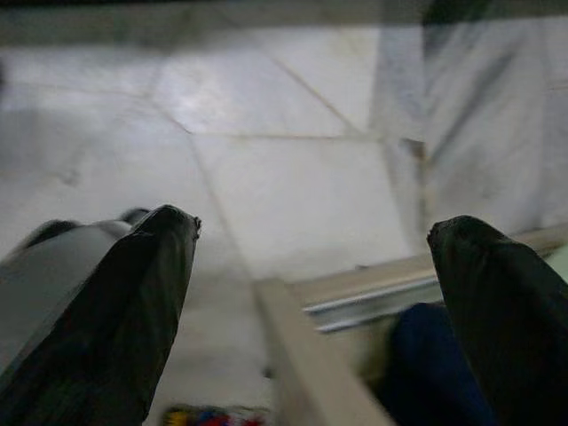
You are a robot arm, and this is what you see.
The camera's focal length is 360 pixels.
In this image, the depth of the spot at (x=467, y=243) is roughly 0.082 meters.
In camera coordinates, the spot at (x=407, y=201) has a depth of 0.723 meters.
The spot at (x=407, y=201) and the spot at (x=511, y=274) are 0.686 meters apart.
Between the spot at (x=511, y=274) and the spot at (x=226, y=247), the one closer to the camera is the spot at (x=511, y=274).
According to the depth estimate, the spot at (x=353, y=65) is 0.650 meters from the camera.
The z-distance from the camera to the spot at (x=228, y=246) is 0.646 meters.
